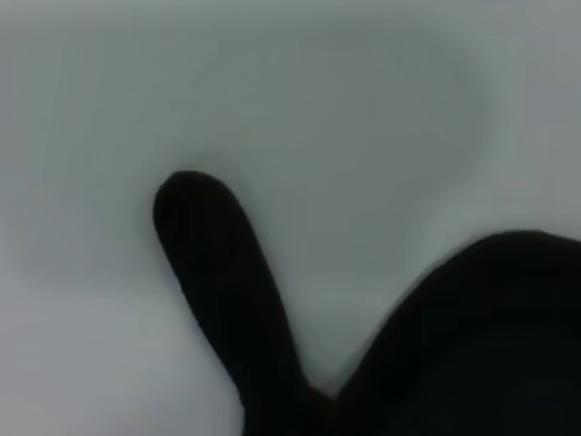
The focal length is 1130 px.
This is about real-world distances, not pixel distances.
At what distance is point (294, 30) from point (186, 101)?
2.7 cm

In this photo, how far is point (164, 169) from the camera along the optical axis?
237 millimetres

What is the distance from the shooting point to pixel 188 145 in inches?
9.33

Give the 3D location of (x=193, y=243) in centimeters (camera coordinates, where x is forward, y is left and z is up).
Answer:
(23.6, 2.0, -0.5)

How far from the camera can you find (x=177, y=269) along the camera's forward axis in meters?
0.237

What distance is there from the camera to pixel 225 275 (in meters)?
0.236

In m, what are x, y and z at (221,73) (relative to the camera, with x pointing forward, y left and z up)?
(0.237, 0.014, 0.031)

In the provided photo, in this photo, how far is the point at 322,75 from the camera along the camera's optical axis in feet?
0.778

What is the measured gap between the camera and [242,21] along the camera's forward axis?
0.779 feet

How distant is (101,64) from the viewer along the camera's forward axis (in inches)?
9.34

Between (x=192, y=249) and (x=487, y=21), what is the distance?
0.257 ft

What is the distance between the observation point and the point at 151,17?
0.779 ft

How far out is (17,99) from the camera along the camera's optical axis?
237mm

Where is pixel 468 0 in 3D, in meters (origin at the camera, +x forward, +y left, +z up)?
(0.238, -0.037, 0.046)
